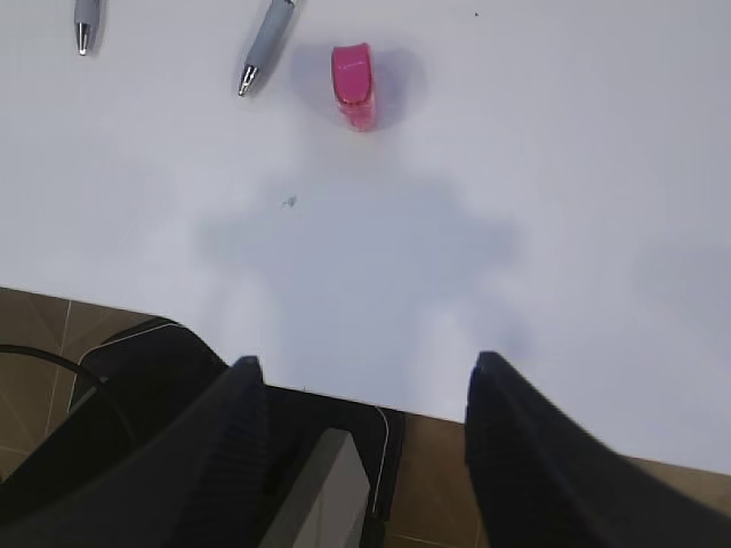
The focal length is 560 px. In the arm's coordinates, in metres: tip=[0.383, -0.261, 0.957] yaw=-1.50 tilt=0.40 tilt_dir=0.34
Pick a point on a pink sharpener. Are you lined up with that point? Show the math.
Pink sharpener: pixel (354, 85)
Where the gripper would land: (393, 288)
Offset right in the picture ≈ -0.017 m
Offset up in the picture ≈ 0.098 m
Picture right, in the arm's axes = (cos(yaw), sin(yaw)) = (cos(-1.50), sin(-1.50)) = (0.071, -0.997)
Picture up, in the arm's axes = (-sin(yaw), cos(yaw)) = (0.997, 0.071)
Move = offset right × picture right + offset up × picture up = -0.017 × (0.071, -0.997) + 0.098 × (0.997, 0.071) = (0.096, 0.024) m
Goal = tip + move = (0.383, -0.261) + (0.096, 0.024) = (0.479, -0.237) m
Length of the move = √(0.096² + 0.024²) = 0.099 m
Lined up (within 0.02 m)? 0.099 ≥ 0.02, so no
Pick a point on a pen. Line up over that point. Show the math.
Pen: pixel (272, 34)
Where the gripper would land: (393, 288)
Offset right in the picture ≈ -0.064 m
Offset up in the picture ≈ 0.134 m
Picture right, in the arm's axes = (cos(yaw), sin(yaw)) = (cos(-1.50), sin(-1.50)) = (0.071, -0.997)
Picture up, in the arm's axes = (-sin(yaw), cos(yaw)) = (0.997, 0.071)
Move = offset right × picture right + offset up × picture up = -0.064 × (0.071, -0.997) + 0.134 × (0.997, 0.071) = (0.129, 0.073) m
Goal = tip + move = (0.383, -0.261) + (0.129, 0.073) = (0.512, -0.188) m
Length of the move = √(0.129² + 0.073²) = 0.148 m
Lined up before moving (within 0.02 m)? 0.148 ≥ 0.02, so no
